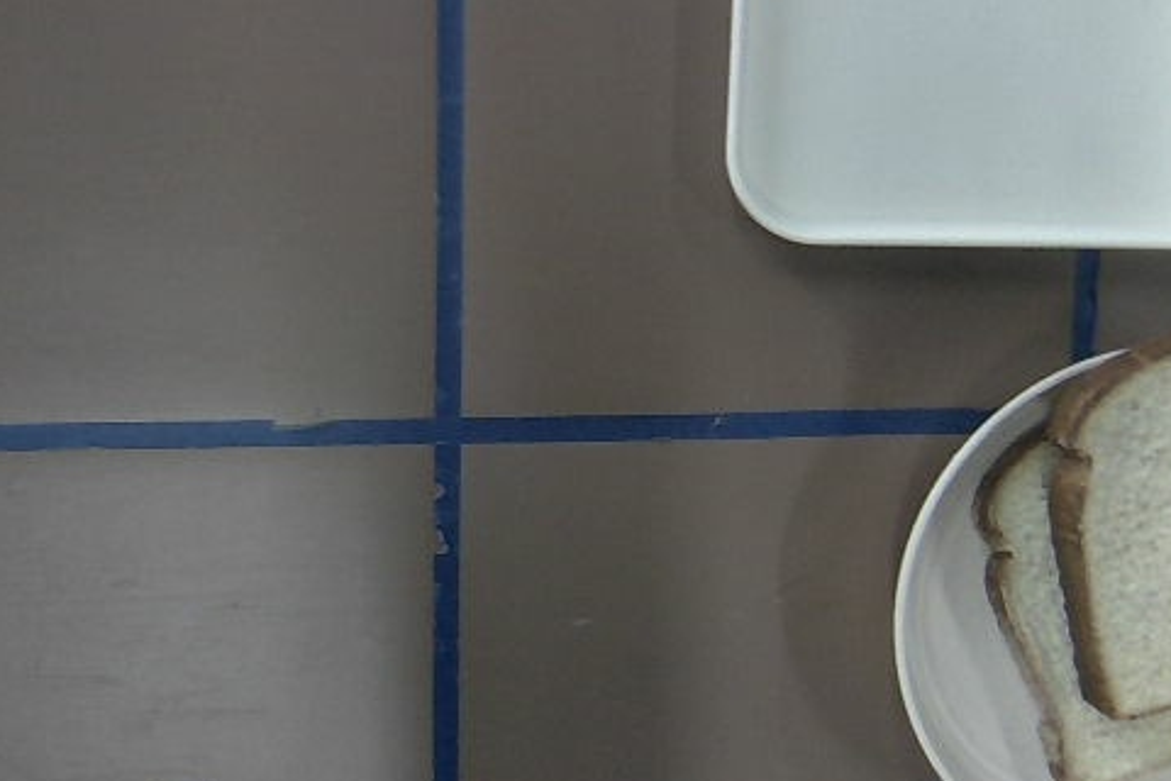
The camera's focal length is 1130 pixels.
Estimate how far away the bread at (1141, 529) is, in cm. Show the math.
Physical span ≈ 13.7 cm
Edge pixels: (1141, 347), (1141, 716)
Span in pixels = 716 − 347 = 369 px
Distance = focal length × physical span ÷ span in pixels = 1130 × 13.7 ÷ 369 = 42.0 cm
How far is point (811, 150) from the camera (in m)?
0.42
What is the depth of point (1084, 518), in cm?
39.5
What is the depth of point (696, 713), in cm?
43.5
